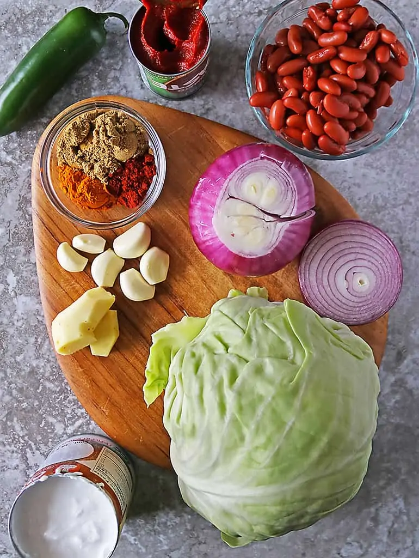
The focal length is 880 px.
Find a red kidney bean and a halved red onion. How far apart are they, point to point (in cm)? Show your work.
Red kidney bean: at (293, 66), depth ~ 58.9 cm
Halved red onion: at (252, 210), depth ~ 58.2 cm
Difference across the image ~ 10.1 cm
Depth difference = 58.9 - 58.2 = 0.7 cm
Total distance = sqrt(difference across the image**2 + depth difference**2) = sqrt(10.1**2 + 0.7**2) = 10.1 cm
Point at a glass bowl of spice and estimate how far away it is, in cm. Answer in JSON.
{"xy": [102, 164], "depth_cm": 60.0}
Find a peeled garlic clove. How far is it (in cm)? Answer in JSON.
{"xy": [133, 241], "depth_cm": 61.9}
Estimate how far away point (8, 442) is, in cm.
67.9
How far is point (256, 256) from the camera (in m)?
0.591
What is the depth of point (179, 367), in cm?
55.5
